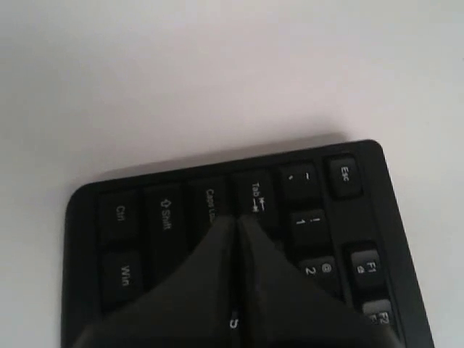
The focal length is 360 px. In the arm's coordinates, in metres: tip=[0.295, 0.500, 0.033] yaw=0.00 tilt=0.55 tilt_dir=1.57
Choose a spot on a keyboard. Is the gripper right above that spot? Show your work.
Keyboard: at (165, 216)
Where the gripper would land: (232, 251)
Offset right in the picture ≈ -0.028 m
Offset up in the picture ≈ 0.014 m
Picture right, in the arm's axes = (cos(yaw), sin(yaw)) = (cos(0.00), sin(0.00)) = (1.000, 0.000)
Picture up, in the arm's axes = (-sin(yaw), cos(yaw)) = (0.000, 1.000)
Move = offset right × picture right + offset up × picture up = -0.028 × (1.000, 0.000) + 0.014 × (0.000, 1.000) = (-0.028, 0.014) m
Target = tip + move = (0.295, 0.500) + (-0.028, 0.014) = (0.267, 0.514) m
Distance to move = √((-0.028)² + 0.014²) = 0.031 m
Lined up (within 0.02 m)? 0.031 ≥ 0.02, so no
